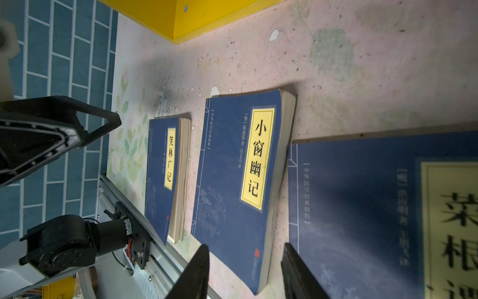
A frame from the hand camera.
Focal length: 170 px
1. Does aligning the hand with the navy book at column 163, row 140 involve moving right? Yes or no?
no
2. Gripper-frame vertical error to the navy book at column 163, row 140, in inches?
Shift 0.8 in down.
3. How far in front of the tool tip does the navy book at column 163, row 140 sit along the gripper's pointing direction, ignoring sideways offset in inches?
8.3 in from the fingertips.
